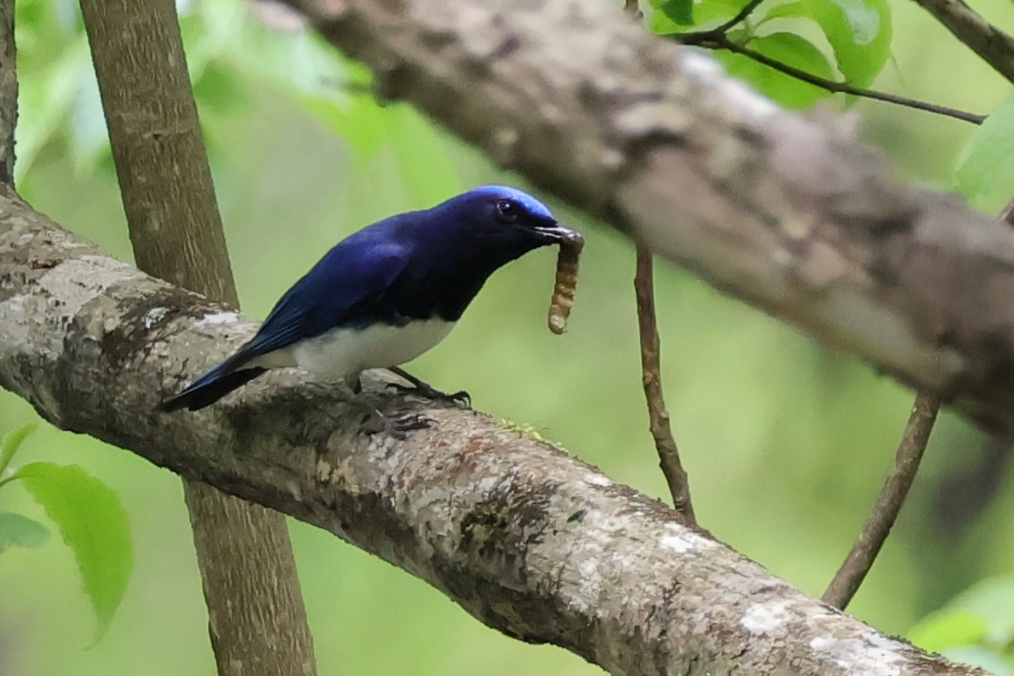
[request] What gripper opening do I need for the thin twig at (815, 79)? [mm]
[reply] 3
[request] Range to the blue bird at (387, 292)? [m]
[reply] 0.588
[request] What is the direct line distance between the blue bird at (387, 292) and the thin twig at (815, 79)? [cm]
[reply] 16.2
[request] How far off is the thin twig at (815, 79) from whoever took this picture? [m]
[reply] 0.550
